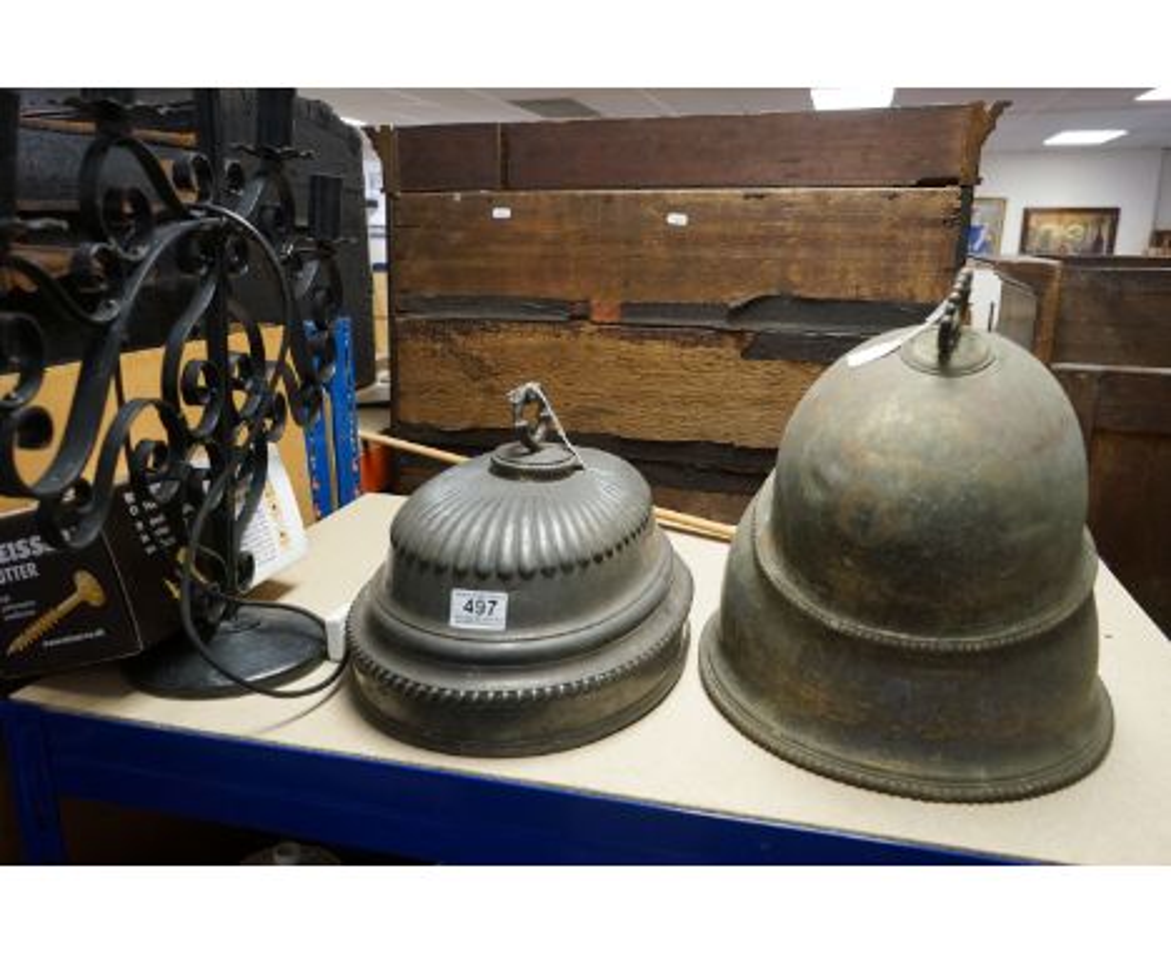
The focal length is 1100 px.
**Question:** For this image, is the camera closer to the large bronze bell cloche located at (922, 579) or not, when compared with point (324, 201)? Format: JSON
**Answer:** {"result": true}

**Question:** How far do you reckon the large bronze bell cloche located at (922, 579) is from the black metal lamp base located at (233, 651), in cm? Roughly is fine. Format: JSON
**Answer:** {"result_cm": 70}

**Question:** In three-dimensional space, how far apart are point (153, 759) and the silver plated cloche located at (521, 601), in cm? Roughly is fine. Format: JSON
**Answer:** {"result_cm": 40}

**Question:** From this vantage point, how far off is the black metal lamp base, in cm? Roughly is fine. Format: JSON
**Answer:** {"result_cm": 116}

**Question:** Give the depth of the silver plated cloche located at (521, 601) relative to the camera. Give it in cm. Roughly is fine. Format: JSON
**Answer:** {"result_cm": 104}

